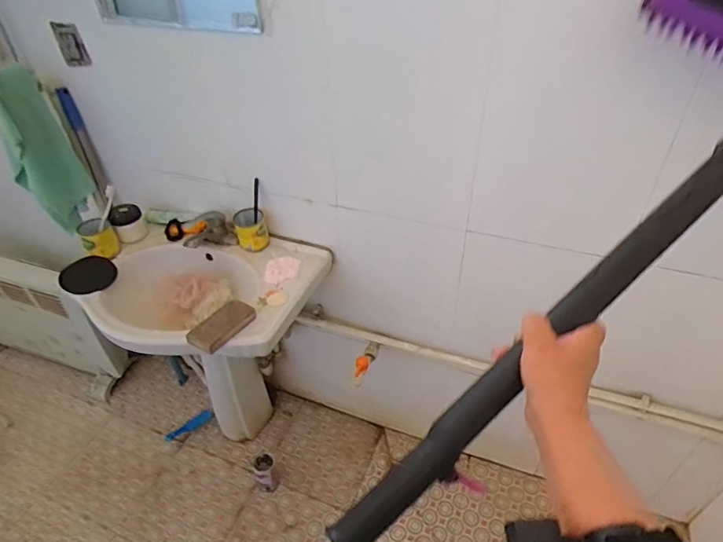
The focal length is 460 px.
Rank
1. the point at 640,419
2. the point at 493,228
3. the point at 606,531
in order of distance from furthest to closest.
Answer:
the point at 640,419, the point at 493,228, the point at 606,531

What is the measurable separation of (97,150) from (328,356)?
3.322ft

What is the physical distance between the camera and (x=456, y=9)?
2.459 ft

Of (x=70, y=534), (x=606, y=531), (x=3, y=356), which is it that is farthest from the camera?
(x=3, y=356)

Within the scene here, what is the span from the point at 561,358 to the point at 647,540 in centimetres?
13.3

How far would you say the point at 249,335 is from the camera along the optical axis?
1.014 meters

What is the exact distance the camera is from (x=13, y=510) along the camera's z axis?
157.6cm

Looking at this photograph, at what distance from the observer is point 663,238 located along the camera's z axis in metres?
0.431

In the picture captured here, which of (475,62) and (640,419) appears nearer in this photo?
(475,62)

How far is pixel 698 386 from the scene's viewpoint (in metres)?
1.030

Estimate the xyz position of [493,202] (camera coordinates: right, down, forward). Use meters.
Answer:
(0.279, -0.145, 0.969)

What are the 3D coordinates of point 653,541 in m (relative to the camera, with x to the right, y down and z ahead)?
(0.185, 0.172, 0.292)

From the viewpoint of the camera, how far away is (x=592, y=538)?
300 millimetres

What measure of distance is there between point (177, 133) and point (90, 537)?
1.321 m

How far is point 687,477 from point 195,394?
5.312 feet

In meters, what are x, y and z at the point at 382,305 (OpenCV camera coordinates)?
(0.058, 0.097, 1.271)

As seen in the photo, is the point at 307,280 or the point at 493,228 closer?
the point at 493,228

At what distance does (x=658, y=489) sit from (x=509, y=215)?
0.893 meters

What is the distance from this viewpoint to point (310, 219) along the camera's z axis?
1169mm

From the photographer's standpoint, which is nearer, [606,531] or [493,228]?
[606,531]

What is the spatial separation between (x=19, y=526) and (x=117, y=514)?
32.1 centimetres

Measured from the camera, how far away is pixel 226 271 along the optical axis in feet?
4.069

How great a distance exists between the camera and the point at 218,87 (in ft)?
4.310
